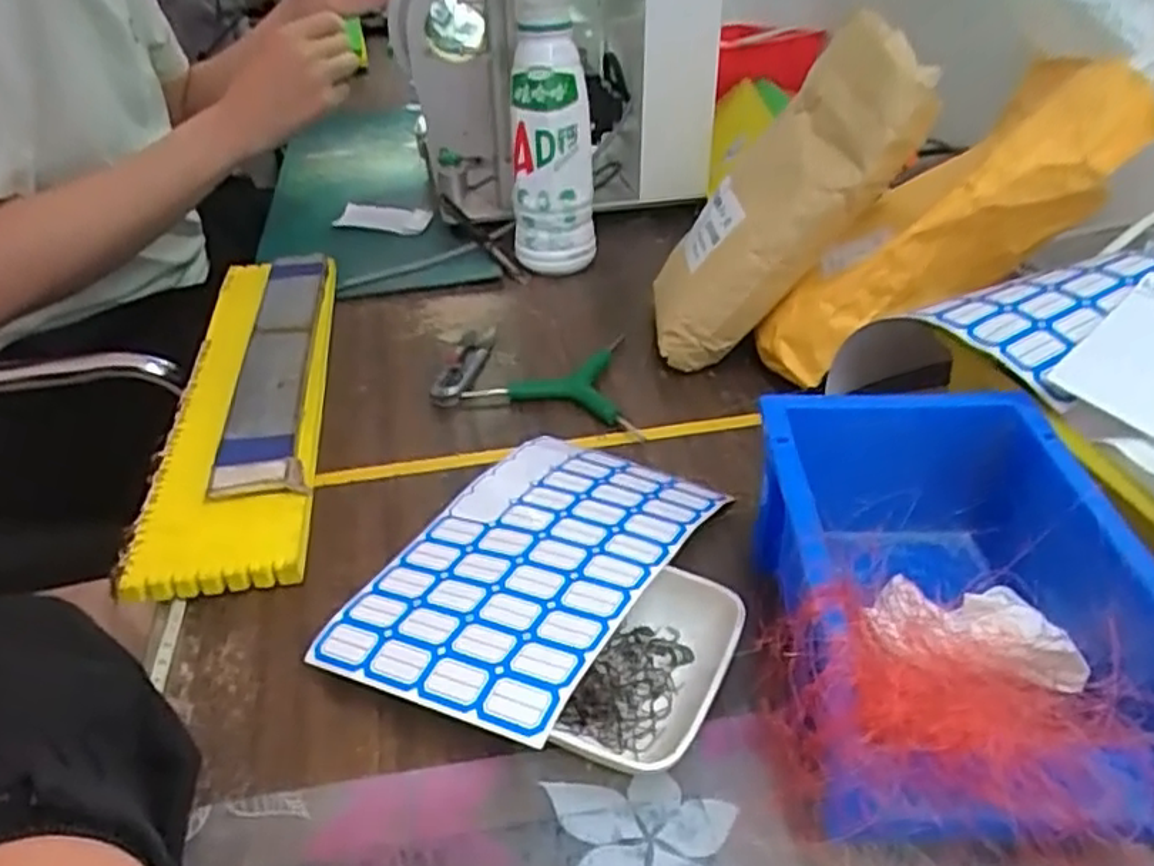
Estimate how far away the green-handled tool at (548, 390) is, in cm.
55.1
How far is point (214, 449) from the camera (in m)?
0.514
